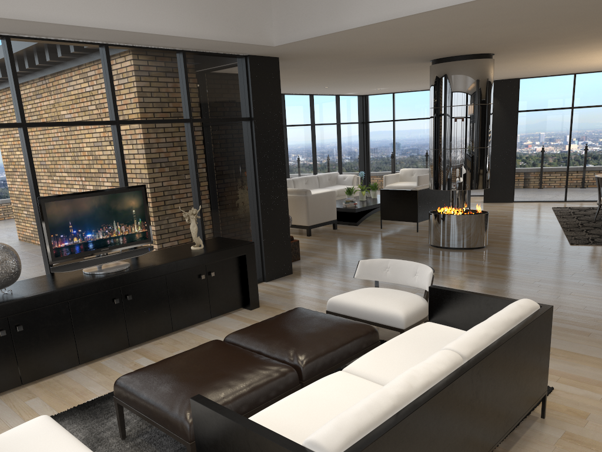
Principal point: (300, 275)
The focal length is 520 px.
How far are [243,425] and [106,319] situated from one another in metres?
2.95

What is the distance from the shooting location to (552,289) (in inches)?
227

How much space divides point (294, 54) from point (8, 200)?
3572 mm

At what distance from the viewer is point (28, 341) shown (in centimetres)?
409

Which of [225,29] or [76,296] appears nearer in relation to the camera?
[76,296]

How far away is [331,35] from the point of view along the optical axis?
202 inches

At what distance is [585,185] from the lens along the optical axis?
11543 mm

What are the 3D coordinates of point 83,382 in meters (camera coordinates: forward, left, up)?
(4.17, 1.75, -0.85)

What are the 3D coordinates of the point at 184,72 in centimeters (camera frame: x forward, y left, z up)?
(548, 123, 214)

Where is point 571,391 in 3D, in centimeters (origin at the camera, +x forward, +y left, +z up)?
(358, -187, -80)

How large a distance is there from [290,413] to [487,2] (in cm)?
358

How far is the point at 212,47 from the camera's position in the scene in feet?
17.8

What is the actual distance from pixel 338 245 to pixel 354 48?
340 centimetres

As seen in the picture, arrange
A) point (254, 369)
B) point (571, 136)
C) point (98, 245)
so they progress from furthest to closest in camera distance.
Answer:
point (571, 136) > point (98, 245) > point (254, 369)

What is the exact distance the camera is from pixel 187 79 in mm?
5514

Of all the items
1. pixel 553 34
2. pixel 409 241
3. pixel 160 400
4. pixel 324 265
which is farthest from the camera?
pixel 409 241

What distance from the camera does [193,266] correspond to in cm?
502

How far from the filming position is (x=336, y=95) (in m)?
13.2

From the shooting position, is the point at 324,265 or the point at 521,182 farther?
the point at 521,182

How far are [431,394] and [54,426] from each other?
1900 mm

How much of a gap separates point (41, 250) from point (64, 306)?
807 mm

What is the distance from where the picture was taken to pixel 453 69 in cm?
722

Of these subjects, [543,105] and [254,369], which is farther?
[543,105]
